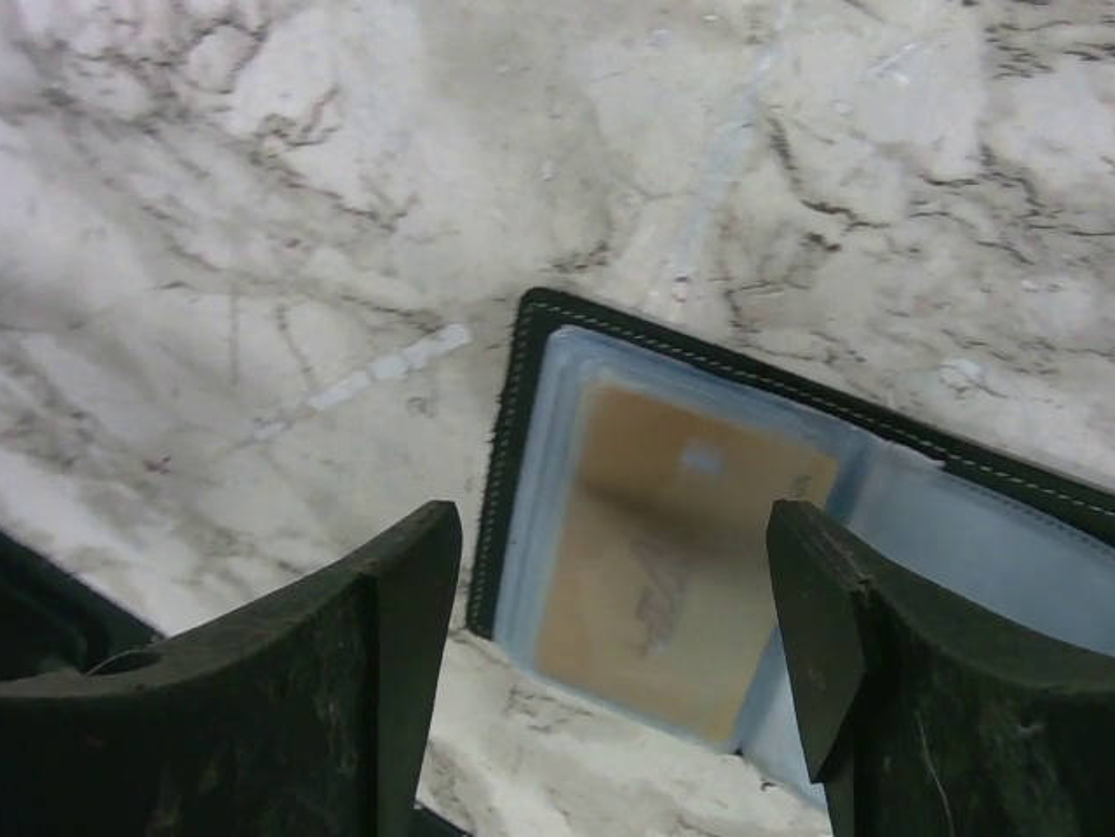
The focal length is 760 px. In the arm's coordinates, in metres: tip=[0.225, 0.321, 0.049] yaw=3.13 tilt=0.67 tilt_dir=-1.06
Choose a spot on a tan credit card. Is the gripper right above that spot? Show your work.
Tan credit card: pixel (657, 619)
Spot straight below the gripper: (653, 479)
Offset right in the picture ≈ -0.001 m
Offset up in the picture ≈ -0.037 m
Picture right, in the arm's axes = (cos(yaw), sin(yaw)) = (cos(3.13), sin(3.13)) = (-1.000, 0.012)
Picture up, in the arm's axes = (-sin(yaw), cos(yaw)) = (-0.012, -1.000)
Move = offset right × picture right + offset up × picture up = -0.001 × (-1.000, 0.012) + (-0.037) × (-0.012, -1.000) = (0.001, 0.037) m
New position = tip + move = (0.225, 0.321) + (0.001, 0.037) = (0.226, 0.358) m
Distance to move = √(0.001² + 0.037²) = 0.037 m
Lined up (within 0.02 m)? 0.037 ≥ 0.02, so no
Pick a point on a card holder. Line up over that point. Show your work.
Card holder: pixel (662, 435)
Spot straight below the gripper: (653, 479)
Offset right in the picture ≈ 0.002 m
Offset up in the picture ≈ 0.011 m
Picture right, in the arm's axes = (cos(yaw), sin(yaw)) = (cos(3.13), sin(3.13)) = (-1.000, 0.012)
Picture up, in the arm's axes = (-sin(yaw), cos(yaw)) = (-0.012, -1.000)
Move = offset right × picture right + offset up × picture up = 0.002 × (-1.000, 0.012) + 0.011 × (-0.012, -1.000) = (-0.002, -0.011) m
New position = tip + move = (0.225, 0.321) + (-0.002, -0.011) = (0.223, 0.310) m
Distance to move = √((-0.002)² + (-0.011)²) = 0.011 m
Already lined up (within 0.02 m)? 0.011 < 0.02, so yes
